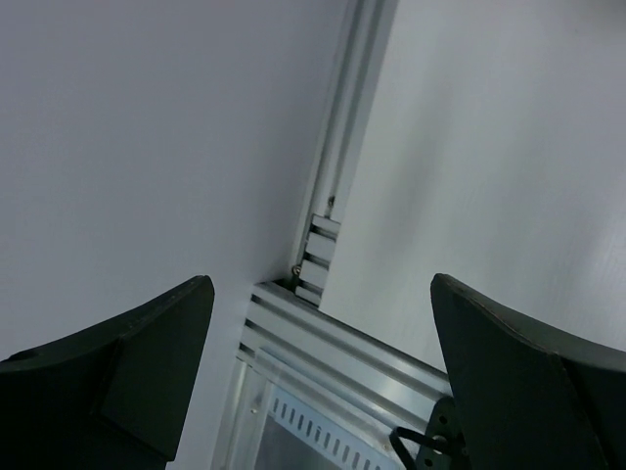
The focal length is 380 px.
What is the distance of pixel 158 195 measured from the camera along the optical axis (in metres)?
0.281

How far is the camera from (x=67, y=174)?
22.5cm

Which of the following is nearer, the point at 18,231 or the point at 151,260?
the point at 18,231

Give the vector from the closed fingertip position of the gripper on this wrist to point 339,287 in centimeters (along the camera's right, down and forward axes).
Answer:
(2.0, 2.9, 20.5)

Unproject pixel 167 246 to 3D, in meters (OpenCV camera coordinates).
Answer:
(-0.119, 0.008, 0.301)

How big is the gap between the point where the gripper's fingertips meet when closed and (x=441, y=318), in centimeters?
4.6

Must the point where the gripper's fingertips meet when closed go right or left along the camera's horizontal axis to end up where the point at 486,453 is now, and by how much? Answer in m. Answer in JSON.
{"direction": "right", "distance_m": 0.043}

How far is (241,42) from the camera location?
29.8 centimetres

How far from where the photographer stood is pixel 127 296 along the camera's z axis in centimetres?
28.4

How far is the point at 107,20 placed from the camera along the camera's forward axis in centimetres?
22.1

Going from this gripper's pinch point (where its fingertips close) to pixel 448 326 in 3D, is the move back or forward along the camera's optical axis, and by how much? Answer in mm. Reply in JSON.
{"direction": "back", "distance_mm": 21}

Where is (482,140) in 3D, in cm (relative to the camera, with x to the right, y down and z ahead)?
(12.3, -7.1, 28.3)

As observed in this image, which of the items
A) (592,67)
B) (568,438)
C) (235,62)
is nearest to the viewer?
(568,438)

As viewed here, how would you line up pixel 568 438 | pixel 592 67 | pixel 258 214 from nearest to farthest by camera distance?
pixel 568 438
pixel 592 67
pixel 258 214

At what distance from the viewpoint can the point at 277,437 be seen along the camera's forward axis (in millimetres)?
399

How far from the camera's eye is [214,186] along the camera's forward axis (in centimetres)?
32.3

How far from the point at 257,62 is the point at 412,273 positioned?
218 mm

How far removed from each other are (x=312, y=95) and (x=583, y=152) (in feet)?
0.780

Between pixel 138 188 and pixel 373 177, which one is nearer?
pixel 138 188

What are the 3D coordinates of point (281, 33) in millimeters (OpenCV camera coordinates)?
(-31, -173, 326)

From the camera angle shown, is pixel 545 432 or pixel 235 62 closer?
pixel 545 432

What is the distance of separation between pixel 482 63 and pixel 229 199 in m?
0.230

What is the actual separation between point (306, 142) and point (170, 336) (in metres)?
0.311

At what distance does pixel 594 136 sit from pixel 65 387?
301 millimetres

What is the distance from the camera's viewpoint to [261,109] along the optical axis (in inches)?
13.25

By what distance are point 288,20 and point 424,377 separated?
0.323 metres

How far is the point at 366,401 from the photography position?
33.9 cm
